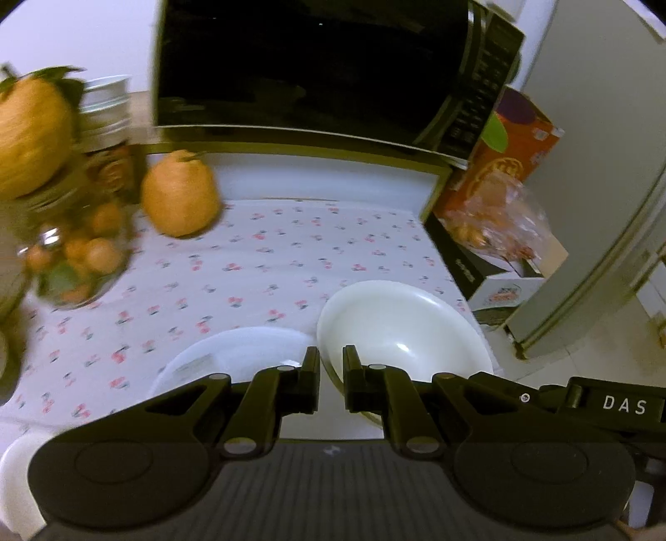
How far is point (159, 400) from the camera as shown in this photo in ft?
0.240

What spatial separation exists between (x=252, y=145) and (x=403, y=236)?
0.247 meters

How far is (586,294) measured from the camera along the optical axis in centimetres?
55.1

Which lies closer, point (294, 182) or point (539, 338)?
point (294, 182)

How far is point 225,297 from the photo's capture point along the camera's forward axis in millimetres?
295

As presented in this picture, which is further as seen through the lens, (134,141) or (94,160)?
(134,141)

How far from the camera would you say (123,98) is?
0.231 meters

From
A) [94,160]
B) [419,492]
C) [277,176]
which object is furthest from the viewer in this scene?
[277,176]

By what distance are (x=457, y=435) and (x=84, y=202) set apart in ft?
1.057

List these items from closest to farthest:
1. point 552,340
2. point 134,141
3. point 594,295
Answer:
point 134,141, point 594,295, point 552,340

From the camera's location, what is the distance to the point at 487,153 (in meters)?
0.539

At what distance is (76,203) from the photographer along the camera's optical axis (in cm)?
20.3

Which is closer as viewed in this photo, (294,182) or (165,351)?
(165,351)

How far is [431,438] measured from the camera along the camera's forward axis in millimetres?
61

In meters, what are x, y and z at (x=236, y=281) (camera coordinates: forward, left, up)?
(0.313, 0.097, 0.002)

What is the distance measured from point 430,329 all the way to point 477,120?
339mm

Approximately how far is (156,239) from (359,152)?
30.0 centimetres

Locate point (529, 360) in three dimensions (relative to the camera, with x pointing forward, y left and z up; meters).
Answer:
(0.762, -0.592, -0.229)

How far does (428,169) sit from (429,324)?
14.18 inches

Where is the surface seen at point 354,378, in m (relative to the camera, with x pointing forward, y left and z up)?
(0.106, -0.009, -0.034)

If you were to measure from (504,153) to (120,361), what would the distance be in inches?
28.63

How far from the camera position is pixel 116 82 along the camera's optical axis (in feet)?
0.688

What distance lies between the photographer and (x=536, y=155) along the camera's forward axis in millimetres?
556
